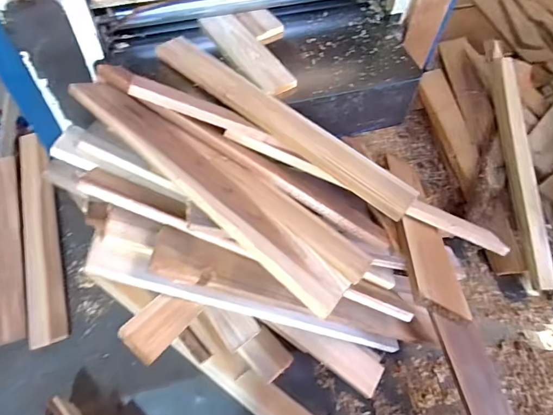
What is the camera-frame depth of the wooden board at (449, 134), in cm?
90.5
